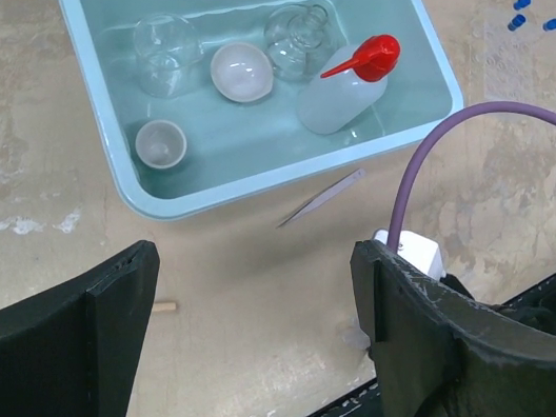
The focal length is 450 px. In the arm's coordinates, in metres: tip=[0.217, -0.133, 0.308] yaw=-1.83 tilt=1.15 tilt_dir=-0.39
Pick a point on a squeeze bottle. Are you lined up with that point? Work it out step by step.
Squeeze bottle: at (344, 91)
Where the gripper would land if lowered straight down: (180, 291)
Error right in the picture ≈ 0.127 m
Error up in the picture ≈ 0.174 m
Picture right, in the arm's axes = (cos(yaw), sin(yaw)) = (cos(-1.83), sin(-1.83)) = (-0.256, -0.967)
Picture up, in the arm's axes = (-sin(yaw), cos(yaw)) = (0.967, -0.256)
Move = error right * picture right + error up * picture up = 0.127 * (-0.256, -0.967) + 0.174 * (0.967, -0.256) = (0.136, -0.167) m
Target = tip + move = (0.217, -0.133) + (0.136, -0.167) = (0.353, -0.300) m
Length of the move = sqrt(0.136^2 + (-0.167)^2) = 0.215 m
Lined up (within 0.02 m)? 0.215 >= 0.02, so no
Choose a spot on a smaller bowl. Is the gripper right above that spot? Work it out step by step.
Smaller bowl: at (242, 77)
Where the gripper would land if lowered straight down: (180, 291)
Error right in the picture ≈ 0.046 m
Error up in the picture ≈ 0.215 m
Picture right, in the arm's axes = (cos(yaw), sin(yaw)) = (cos(-1.83), sin(-1.83)) = (-0.256, -0.967)
Picture up, in the arm's axes = (-sin(yaw), cos(yaw)) = (0.967, -0.256)
Move = error right * picture right + error up * picture up = 0.046 * (-0.256, -0.967) + 0.215 * (0.967, -0.256) = (0.196, -0.100) m
Target = tip + move = (0.217, -0.133) + (0.196, -0.100) = (0.413, -0.233) m
Length of the move = sqrt(0.196^2 + (-0.100)^2) = 0.220 m
Lined up (within 0.02 m)? 0.220 >= 0.02, so no
